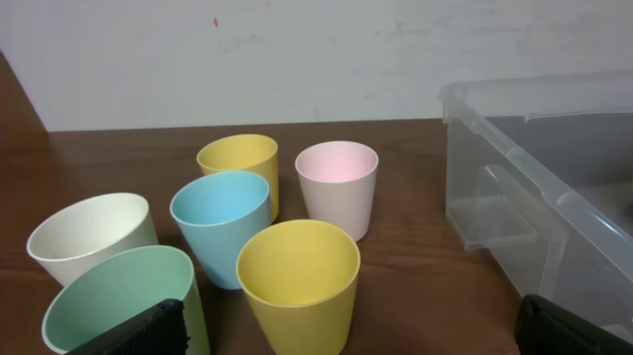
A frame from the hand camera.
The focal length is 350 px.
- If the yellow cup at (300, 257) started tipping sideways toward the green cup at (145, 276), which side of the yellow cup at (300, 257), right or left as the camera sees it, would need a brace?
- left
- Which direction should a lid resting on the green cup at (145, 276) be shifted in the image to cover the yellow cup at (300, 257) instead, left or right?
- right
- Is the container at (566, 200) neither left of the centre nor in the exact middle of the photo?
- yes
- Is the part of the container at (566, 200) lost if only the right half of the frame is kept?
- no
